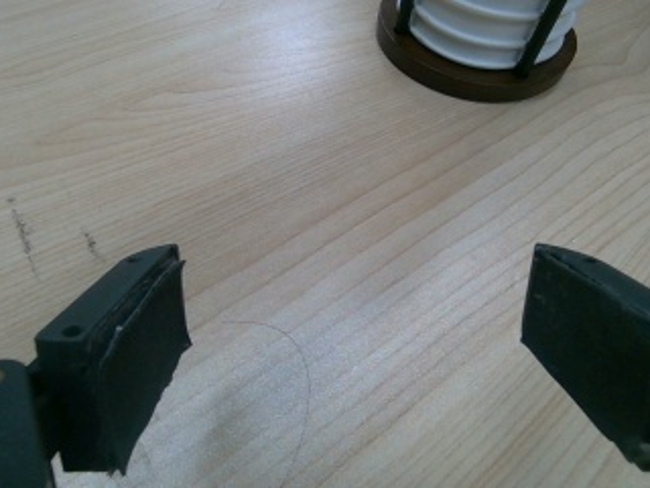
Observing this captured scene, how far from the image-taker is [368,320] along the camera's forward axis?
15.6cm

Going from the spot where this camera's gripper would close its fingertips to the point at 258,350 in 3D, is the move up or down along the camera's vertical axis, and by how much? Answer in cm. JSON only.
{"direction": "down", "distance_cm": 2.8}

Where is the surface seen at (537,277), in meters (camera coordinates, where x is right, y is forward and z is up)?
(0.045, 0.094, -0.007)

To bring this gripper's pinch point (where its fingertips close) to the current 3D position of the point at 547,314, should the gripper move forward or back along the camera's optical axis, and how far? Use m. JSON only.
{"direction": "back", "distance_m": 0.022}

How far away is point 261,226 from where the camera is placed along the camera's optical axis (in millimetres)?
174

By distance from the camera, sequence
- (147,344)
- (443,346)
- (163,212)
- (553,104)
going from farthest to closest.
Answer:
(553,104) > (163,212) > (443,346) > (147,344)

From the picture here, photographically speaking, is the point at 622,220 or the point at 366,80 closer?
the point at 622,220

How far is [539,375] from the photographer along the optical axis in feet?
0.492

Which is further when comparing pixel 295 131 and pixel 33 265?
pixel 295 131

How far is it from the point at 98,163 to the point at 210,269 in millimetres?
74

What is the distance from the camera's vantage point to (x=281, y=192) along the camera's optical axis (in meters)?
0.184

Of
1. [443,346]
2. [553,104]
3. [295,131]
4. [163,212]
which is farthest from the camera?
[553,104]

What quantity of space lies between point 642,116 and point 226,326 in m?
0.229

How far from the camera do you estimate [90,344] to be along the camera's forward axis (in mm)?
64

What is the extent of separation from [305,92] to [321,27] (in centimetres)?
5.7

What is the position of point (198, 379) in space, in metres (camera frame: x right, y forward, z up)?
(-0.041, 0.141, -0.044)

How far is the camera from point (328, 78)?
0.225 m

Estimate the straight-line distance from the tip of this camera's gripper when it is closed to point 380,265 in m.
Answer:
0.057

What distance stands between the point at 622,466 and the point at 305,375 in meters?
0.100

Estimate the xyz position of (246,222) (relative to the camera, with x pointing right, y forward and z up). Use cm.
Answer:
(-3.1, 17.5, 0.8)

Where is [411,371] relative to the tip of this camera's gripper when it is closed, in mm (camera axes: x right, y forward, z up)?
(23, 34, -35)

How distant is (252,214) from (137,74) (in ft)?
0.347

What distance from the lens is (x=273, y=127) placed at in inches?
8.02

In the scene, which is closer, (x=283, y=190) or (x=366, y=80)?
(x=283, y=190)

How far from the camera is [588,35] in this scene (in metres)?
0.264

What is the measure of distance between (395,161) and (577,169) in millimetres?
84

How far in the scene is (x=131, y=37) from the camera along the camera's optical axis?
0.232 metres
